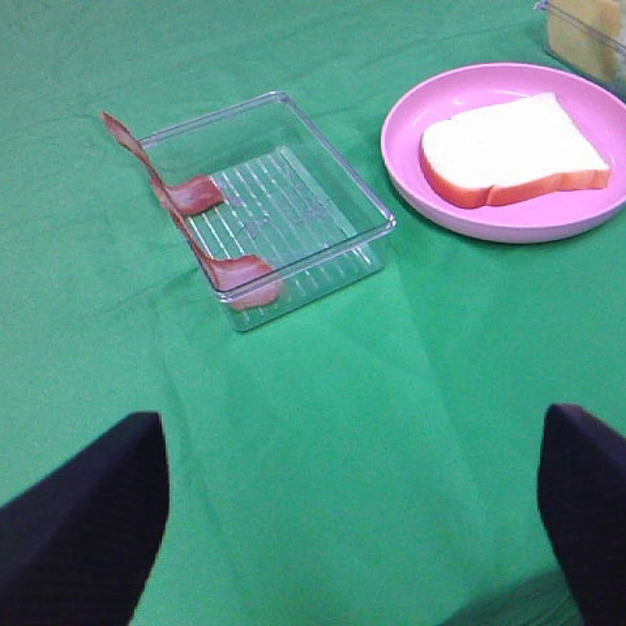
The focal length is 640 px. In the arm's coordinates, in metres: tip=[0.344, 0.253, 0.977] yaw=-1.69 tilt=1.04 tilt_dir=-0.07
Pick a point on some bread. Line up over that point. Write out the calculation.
Bread: at (517, 150)
Going straight down, the gripper lands: below the picture
Error right in the picture: about 0.122 m
Error up in the picture: about 0.354 m
Picture right, in the arm's axes = (cos(yaw), sin(yaw)) = (cos(-1.69), sin(-1.69)) = (-0.119, -0.993)
Picture up, in the arm's axes = (-sin(yaw), cos(yaw)) = (0.993, -0.119)
Move = error right * picture right + error up * picture up = 0.122 * (-0.119, -0.993) + 0.354 * (0.993, -0.119) = (0.337, -0.163) m
New position = tip + move = (0.344, 0.253) + (0.337, -0.163) = (0.681, 0.090) m
Length of the move = sqrt(0.337^2 + (-0.163)^2) = 0.374 m
Lined up before the move (within 0.02 m)? 0.374 >= 0.02, so no
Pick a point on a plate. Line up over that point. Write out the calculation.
Plate: at (560, 214)
Going straight down, the gripper lands: below the picture
Error right in the picture: about 0.150 m
Error up in the picture: about 0.302 m
Picture right, in the arm's axes = (cos(yaw), sin(yaw)) = (cos(-1.69), sin(-1.69)) = (-0.119, -0.993)
Picture up, in the arm's axes = (-sin(yaw), cos(yaw)) = (0.993, -0.119)
Move = error right * picture right + error up * picture up = 0.150 * (-0.119, -0.993) + 0.302 * (0.993, -0.119) = (0.282, -0.185) m
New position = tip + move = (0.344, 0.253) + (0.282, -0.185) = (0.626, 0.068) m
Length of the move = sqrt(0.282^2 + (-0.185)^2) = 0.337 m
Lined up before the move (within 0.02 m)? 0.337 >= 0.02, so no
